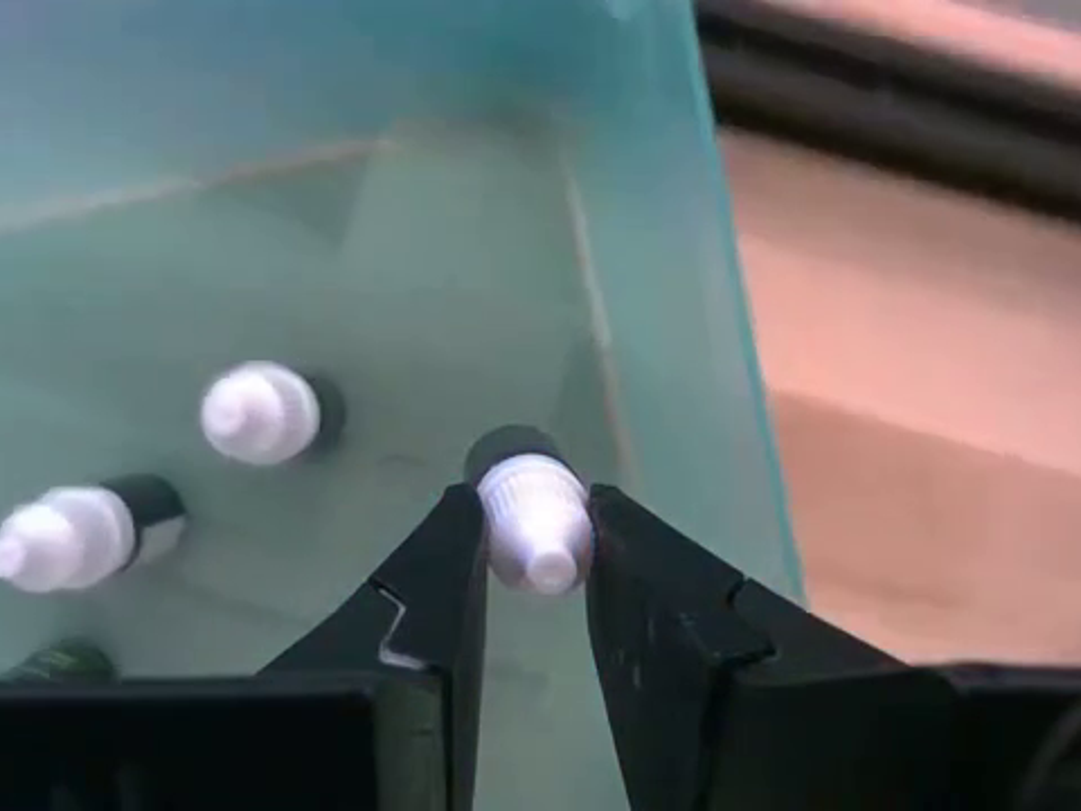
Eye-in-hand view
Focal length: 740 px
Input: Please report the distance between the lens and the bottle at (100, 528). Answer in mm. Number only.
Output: 129
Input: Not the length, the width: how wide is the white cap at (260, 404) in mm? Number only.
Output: 19
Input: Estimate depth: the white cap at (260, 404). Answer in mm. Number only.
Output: 123
